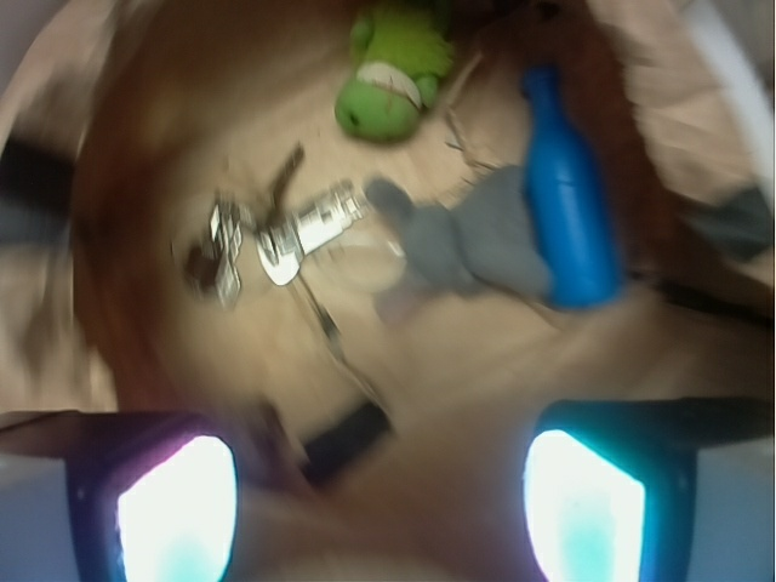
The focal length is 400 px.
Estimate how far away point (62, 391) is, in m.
0.120
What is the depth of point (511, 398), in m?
0.205
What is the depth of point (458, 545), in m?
0.213
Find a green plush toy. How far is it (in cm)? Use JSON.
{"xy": [403, 53], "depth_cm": 17.0}
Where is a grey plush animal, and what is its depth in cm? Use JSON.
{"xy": [464, 249], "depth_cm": 16.9}
